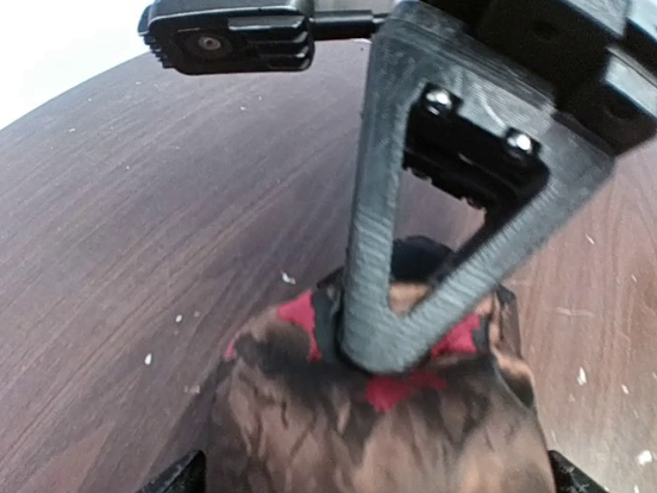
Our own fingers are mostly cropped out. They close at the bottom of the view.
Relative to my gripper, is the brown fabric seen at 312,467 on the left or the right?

Left.

